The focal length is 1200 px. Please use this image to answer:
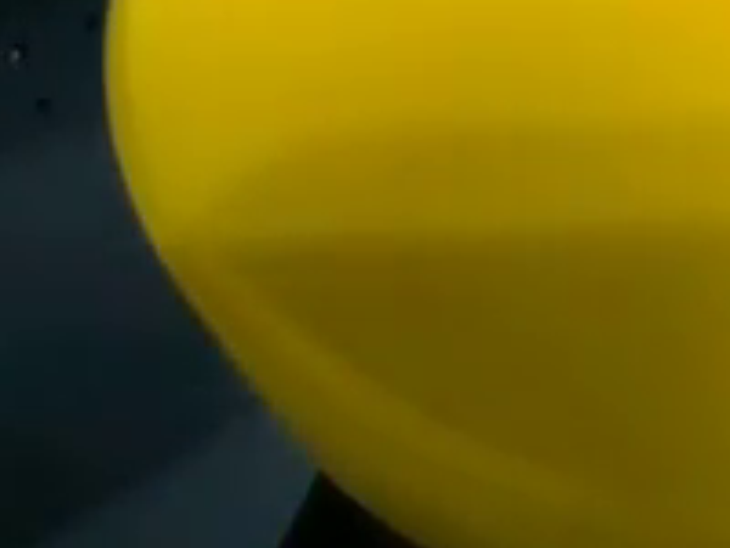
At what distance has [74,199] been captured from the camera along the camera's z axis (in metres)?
0.45

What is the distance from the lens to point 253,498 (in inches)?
13.87

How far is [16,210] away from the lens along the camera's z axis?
0.45 m

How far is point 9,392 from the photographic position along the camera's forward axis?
391mm

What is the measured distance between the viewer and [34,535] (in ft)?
1.16
